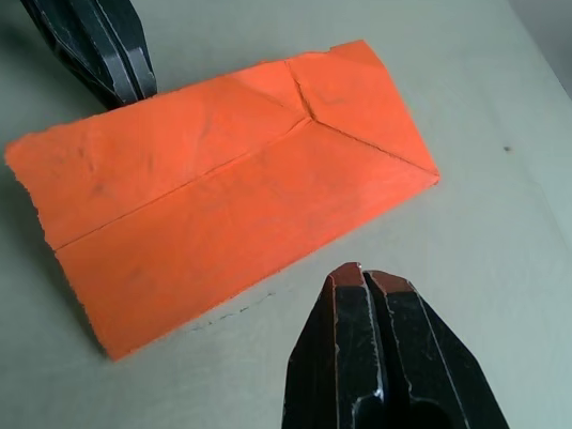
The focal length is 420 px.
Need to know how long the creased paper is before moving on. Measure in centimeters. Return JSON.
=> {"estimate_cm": 15.2}
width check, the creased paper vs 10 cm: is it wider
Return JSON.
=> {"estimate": false}
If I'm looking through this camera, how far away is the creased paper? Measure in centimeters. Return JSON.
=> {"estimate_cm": 15.2}
